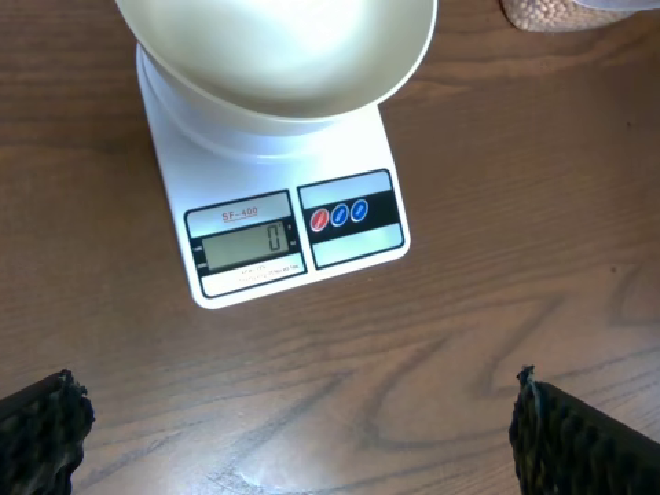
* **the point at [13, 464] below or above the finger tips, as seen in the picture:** below
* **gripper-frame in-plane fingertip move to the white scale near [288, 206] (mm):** 11 left, then 31 down
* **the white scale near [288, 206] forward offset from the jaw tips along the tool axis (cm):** 19.9
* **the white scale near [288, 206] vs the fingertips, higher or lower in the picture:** higher
